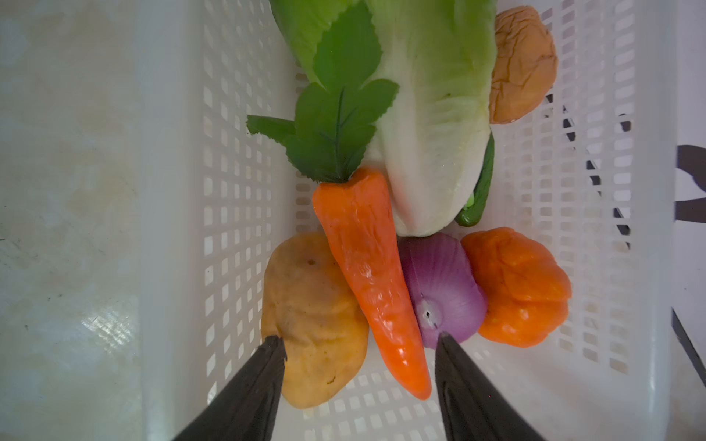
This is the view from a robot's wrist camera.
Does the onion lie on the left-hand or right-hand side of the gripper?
For the onion, it's right.

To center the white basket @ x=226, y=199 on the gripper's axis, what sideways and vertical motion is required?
2.1 in left and 1.7 in up should do it.

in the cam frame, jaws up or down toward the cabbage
Nudge it up.

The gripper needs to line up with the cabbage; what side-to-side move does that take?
For the cabbage: 1.4 in right.

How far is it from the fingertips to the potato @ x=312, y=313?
Roughly 1.5 in.

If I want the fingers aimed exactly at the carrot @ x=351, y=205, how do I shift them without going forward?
Translate 0.0 in left and 1.6 in up.

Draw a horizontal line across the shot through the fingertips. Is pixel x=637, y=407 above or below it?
Pixel x=637, y=407 appears below the fingertips in the shot.

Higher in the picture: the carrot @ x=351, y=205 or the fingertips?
In the picture, the carrot @ x=351, y=205 appears higher than the fingertips.

